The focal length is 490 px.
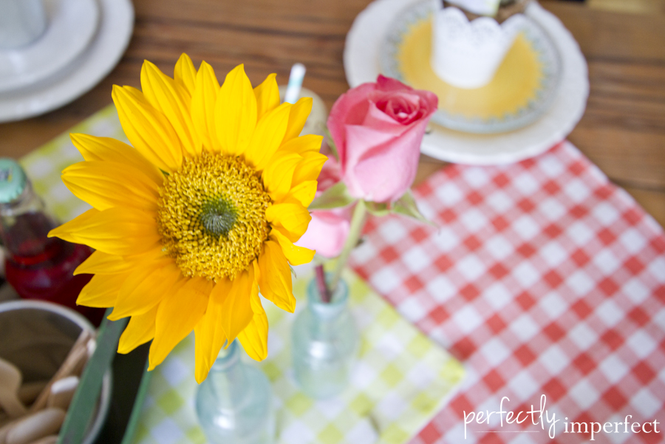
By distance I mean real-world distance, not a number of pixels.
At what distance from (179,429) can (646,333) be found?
483mm

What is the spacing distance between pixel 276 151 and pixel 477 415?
37 centimetres

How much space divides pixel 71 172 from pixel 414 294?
39cm

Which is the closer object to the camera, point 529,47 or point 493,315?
point 493,315

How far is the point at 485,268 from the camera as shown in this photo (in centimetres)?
56

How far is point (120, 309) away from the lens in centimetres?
22

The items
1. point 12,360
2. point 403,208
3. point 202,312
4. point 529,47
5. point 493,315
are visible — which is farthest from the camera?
point 529,47

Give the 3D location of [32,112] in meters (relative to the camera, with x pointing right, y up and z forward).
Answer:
(-0.35, 0.13, 0.58)

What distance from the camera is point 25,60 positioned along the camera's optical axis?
602 millimetres

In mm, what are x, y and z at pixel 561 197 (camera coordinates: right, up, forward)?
(279, 29, 603)

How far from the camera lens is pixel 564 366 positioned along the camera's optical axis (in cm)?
51

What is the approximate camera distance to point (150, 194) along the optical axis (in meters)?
0.27

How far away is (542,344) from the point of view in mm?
520

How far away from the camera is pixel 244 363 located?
0.42 m

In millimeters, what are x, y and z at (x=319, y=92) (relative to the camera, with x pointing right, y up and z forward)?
(-17, 172, 660)

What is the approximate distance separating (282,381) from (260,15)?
1.69 feet

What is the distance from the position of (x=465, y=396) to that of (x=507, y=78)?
41cm

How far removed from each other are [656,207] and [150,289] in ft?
1.99

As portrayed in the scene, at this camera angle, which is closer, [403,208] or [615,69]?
[403,208]

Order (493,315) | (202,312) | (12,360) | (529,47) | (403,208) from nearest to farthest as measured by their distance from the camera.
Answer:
(202,312), (403,208), (12,360), (493,315), (529,47)

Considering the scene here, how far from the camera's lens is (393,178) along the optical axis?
27 centimetres

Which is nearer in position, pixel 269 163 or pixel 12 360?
pixel 269 163

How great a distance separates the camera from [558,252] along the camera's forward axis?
57 centimetres
